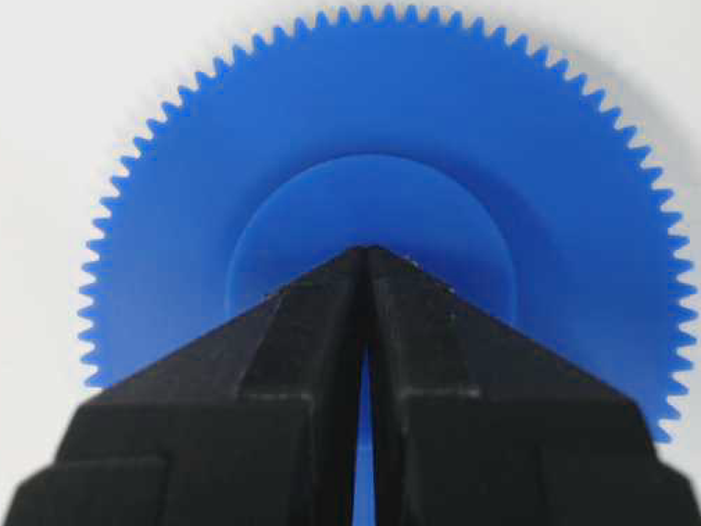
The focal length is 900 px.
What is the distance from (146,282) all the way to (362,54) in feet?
0.203

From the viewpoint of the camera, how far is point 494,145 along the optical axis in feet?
0.576

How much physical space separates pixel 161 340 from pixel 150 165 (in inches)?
1.37

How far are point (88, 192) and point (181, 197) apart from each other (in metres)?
0.038

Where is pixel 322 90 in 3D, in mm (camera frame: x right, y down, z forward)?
(-5, -34, 178)

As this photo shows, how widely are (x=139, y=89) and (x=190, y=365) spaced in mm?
122

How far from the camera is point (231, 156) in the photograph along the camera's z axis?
17.8 cm

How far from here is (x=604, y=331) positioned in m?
0.173

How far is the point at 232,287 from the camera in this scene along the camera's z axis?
0.174m

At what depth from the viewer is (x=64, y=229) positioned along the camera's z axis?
0.207m

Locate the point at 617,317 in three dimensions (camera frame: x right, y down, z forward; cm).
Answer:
(5.2, 1.0, 17.3)

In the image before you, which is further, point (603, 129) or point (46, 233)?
point (46, 233)

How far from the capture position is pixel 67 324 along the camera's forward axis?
0.206m

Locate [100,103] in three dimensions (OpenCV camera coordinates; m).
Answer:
(-0.057, -0.036, 0.207)

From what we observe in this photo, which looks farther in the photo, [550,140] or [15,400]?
[15,400]

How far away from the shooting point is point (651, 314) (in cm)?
17.3

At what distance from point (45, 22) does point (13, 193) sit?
40 millimetres

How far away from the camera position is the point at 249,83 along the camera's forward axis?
180mm

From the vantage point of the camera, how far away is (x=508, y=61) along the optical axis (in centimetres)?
17.7

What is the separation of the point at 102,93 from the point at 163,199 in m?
0.043

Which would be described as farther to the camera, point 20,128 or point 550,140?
point 20,128
